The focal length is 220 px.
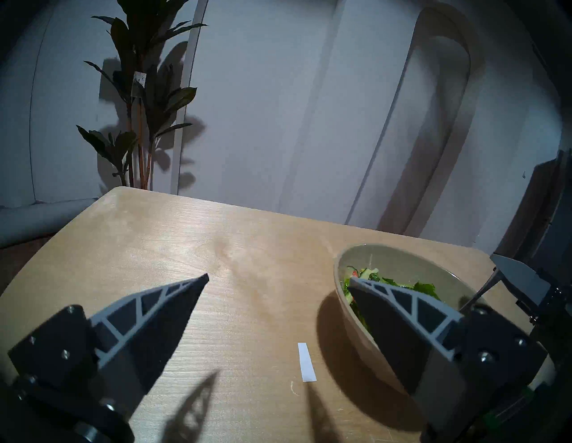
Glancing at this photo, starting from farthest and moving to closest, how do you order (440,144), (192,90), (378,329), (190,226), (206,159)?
1. (440,144)
2. (206,159)
3. (192,90)
4. (190,226)
5. (378,329)

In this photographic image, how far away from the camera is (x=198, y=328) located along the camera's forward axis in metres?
0.223

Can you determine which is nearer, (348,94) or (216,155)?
(348,94)

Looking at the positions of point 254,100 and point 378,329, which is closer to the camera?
point 378,329

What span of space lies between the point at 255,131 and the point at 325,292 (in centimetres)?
138.8

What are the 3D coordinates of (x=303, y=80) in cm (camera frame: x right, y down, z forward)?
(14.6, -92.5, 137.2)

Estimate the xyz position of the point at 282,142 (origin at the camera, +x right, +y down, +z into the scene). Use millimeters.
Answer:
(11, -557, 1541)

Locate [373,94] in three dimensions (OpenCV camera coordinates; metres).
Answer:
(0.594, -0.804, 1.298)

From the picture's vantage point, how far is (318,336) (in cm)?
25.4

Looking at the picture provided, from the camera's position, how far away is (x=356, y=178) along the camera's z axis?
1.554 metres

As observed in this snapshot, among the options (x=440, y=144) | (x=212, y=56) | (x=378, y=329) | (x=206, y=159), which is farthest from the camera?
(x=440, y=144)

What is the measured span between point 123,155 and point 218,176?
668mm

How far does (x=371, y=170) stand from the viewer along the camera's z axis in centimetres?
173.8

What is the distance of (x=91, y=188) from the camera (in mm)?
1455

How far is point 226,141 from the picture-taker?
1487 millimetres

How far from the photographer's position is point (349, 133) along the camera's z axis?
139.7cm

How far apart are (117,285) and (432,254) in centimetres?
68.8

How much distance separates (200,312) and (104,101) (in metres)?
1.508

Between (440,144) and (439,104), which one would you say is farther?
(440,144)

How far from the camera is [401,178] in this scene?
71.30 inches

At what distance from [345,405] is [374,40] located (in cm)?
167.9

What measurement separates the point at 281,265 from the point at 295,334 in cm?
12.7

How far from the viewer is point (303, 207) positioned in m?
1.612
